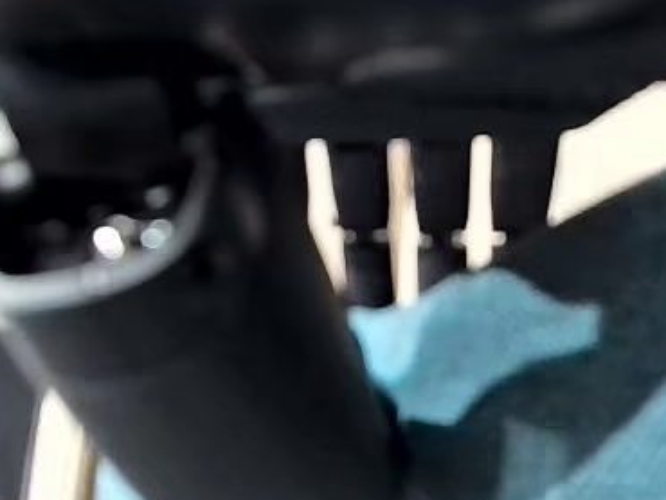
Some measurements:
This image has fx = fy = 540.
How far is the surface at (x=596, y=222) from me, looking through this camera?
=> 8.7 cm
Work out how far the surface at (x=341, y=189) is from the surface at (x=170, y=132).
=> 9.1 cm
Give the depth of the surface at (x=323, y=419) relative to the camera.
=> 7.7 cm
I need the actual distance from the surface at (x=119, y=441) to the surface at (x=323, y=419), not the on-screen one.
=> 2.5 cm
